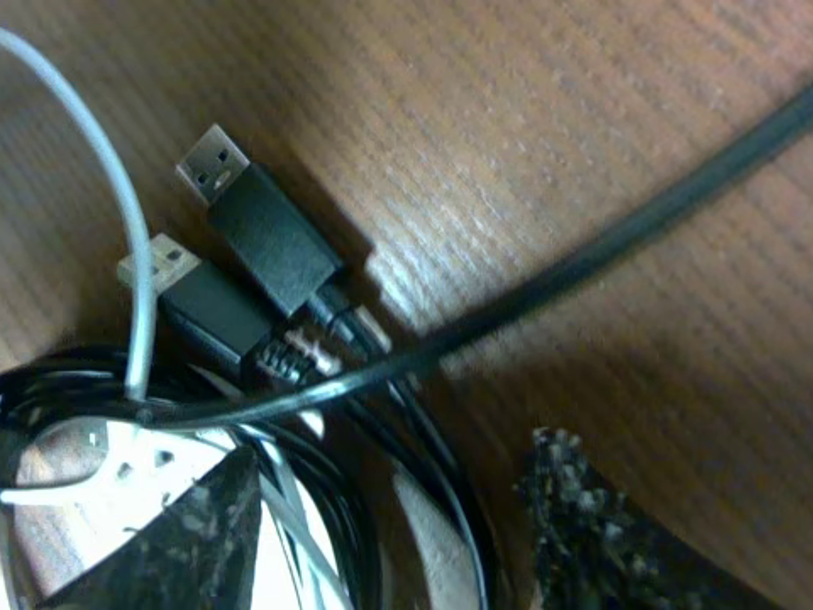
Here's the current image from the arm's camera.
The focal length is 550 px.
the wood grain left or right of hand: right
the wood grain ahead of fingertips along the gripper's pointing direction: 0.028 meters
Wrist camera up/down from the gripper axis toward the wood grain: up
